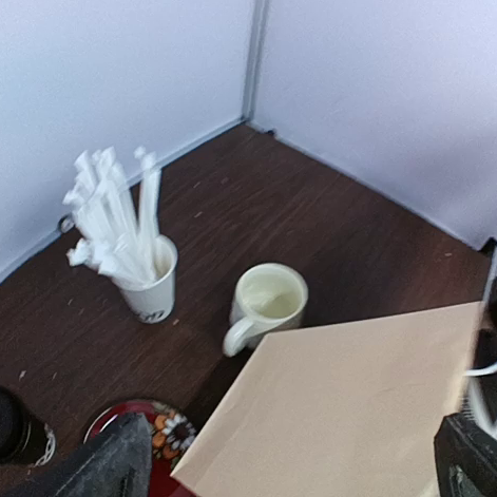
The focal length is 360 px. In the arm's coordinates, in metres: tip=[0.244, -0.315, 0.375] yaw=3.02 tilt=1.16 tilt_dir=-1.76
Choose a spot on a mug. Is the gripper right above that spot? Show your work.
Mug: pixel (272, 293)
Going straight down, the gripper lands at: (253, 485)
Gap right in the image ≈ 0.021 m
Gap up in the image ≈ 0.279 m
Image right, in the arm's axes = (cos(yaw), sin(yaw)) = (cos(3.02), sin(3.02)) = (-0.993, 0.121)
Image up, in the arm's axes = (-sin(yaw), cos(yaw)) = (-0.121, -0.993)
Move = gap right × image right + gap up × image up = 0.021 × (-0.993, 0.121) + 0.279 × (-0.121, -0.993) = (-0.055, -0.275) m
Goal = tip + move = (0.244, -0.315) + (-0.055, -0.275) = (0.189, -0.590) m
Distance to move = √((-0.055)² + (-0.275)²) = 0.280 m
Lined up (within 0.02 m)? 0.280 ≥ 0.02, so no
